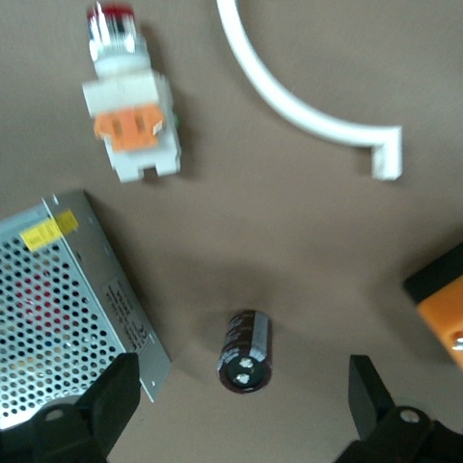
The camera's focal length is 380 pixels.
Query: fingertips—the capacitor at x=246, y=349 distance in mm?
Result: 32 millimetres
